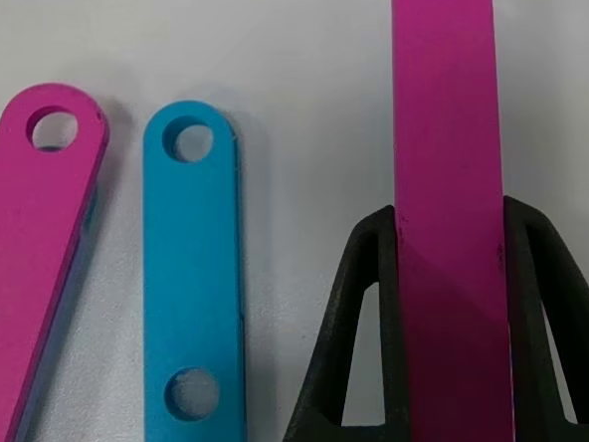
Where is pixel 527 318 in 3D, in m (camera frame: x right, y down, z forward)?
(0.036, 0.015, 0.095)

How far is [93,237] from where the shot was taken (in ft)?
0.470

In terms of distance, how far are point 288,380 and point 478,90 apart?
7.0cm

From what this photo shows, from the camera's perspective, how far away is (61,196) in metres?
0.135

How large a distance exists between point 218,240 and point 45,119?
0.048 meters

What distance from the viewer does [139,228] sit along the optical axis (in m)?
0.143

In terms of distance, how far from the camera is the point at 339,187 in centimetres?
14.3

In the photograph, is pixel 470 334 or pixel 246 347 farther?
pixel 246 347

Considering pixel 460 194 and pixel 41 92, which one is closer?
pixel 460 194

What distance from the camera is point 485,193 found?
0.119 meters

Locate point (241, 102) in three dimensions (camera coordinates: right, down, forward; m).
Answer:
(-0.011, -0.026, 0.149)

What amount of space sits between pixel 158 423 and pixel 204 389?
0.011 metres

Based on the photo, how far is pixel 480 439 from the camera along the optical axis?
10.9cm

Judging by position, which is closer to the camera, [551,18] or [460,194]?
[460,194]

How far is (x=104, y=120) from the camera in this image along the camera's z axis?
0.141m

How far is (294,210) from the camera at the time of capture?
0.142 metres

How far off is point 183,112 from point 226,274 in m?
0.035

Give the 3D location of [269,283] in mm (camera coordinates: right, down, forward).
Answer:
(-5, 13, 139)

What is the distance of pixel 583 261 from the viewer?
13.6cm

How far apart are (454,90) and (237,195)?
1.97 inches

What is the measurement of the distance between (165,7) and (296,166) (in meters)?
0.048
